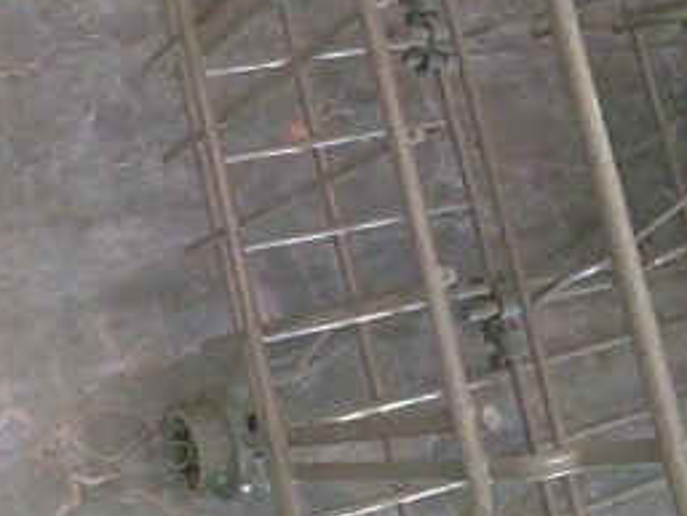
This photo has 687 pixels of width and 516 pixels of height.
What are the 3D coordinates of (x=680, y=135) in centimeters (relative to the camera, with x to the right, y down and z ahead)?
(15.7, -5.8, 49.7)

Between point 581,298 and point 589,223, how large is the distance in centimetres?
3.4

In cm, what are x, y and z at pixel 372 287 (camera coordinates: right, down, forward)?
(1.1, 1.1, 39.3)

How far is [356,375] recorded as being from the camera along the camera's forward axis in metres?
0.38

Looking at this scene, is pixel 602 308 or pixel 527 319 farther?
pixel 602 308

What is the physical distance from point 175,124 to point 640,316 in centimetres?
22.5

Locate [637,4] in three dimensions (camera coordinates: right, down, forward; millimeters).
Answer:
(139, -120, 502)

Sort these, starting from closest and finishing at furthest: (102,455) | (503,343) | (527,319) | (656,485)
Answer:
(102,455) < (527,319) < (503,343) < (656,485)

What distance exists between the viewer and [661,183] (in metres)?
0.48

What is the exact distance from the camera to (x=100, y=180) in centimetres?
34.8

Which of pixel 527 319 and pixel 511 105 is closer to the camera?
pixel 527 319

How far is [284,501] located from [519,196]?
0.689ft

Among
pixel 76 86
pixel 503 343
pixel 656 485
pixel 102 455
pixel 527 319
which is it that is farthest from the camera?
pixel 656 485

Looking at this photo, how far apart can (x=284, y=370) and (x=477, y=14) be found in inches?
7.14

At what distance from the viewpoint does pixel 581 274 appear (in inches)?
17.19

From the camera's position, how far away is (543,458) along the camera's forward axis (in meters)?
0.20

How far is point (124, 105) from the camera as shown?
0.36 m

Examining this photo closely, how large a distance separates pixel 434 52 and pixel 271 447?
0.20 metres

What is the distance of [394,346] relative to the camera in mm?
392

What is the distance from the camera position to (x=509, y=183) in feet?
1.43

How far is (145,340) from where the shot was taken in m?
0.34

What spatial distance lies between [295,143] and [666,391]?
230 millimetres

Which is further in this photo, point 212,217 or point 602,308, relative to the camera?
point 602,308
